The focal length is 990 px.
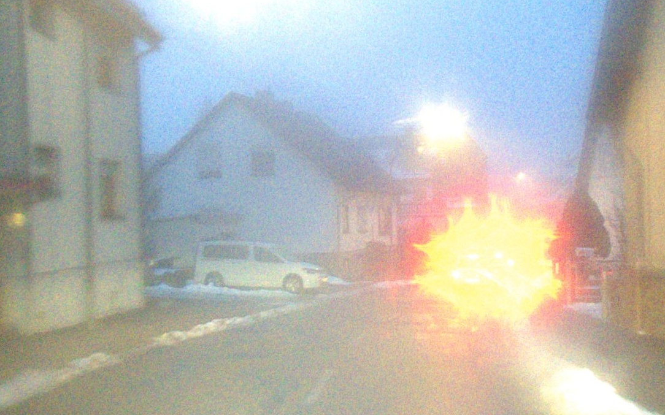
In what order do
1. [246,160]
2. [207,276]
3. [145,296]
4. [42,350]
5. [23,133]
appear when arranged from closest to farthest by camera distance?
[42,350] → [23,133] → [145,296] → [207,276] → [246,160]

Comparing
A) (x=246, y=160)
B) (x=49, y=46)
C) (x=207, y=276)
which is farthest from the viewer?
(x=246, y=160)

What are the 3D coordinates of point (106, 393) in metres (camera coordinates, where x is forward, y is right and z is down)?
(10.73, -2.44, 1.92)

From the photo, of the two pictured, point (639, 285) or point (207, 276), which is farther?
point (207, 276)

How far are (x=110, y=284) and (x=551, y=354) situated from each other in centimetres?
1152

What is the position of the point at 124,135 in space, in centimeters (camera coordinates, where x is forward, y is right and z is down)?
(2297, -477, -157)

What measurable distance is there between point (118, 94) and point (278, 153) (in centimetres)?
2451

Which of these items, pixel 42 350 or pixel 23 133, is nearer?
pixel 42 350

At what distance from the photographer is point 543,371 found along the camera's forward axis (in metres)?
12.0

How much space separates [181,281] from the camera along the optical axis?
35976 millimetres

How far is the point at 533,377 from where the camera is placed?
38.6ft

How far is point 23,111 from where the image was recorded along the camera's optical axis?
648 inches

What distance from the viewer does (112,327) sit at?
1893 cm

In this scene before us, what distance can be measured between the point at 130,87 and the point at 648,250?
41.8ft

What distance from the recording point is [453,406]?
397 inches

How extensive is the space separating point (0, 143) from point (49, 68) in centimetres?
228

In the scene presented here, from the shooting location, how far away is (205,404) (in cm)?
1008

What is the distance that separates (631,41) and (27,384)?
37.9ft

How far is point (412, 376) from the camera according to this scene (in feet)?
39.8

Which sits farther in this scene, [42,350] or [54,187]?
[54,187]

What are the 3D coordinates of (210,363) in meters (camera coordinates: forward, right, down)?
(13.91, -1.71, 2.09)

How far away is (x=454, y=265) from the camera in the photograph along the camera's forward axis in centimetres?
3774

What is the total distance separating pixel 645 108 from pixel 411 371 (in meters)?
7.15
